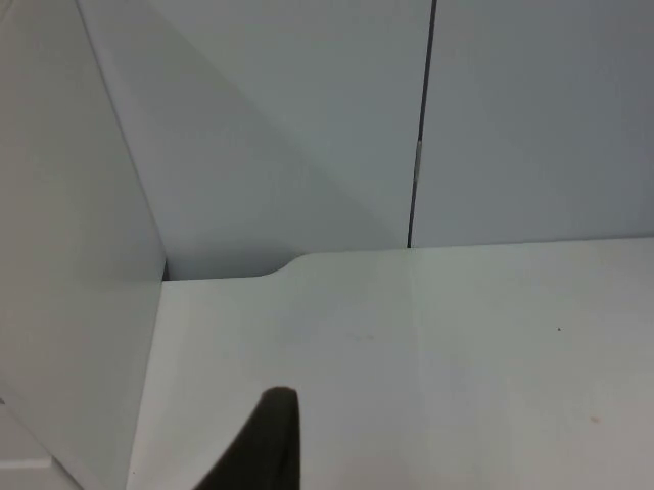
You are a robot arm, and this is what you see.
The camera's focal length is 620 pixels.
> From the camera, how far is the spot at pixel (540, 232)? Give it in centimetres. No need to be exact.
64 centimetres
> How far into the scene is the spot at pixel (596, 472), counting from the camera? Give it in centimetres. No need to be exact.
49 centimetres
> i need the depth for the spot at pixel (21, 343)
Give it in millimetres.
345 millimetres
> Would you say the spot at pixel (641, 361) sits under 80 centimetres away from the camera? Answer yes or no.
yes
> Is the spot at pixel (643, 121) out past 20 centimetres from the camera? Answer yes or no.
yes
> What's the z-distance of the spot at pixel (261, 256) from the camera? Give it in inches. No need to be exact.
26 inches
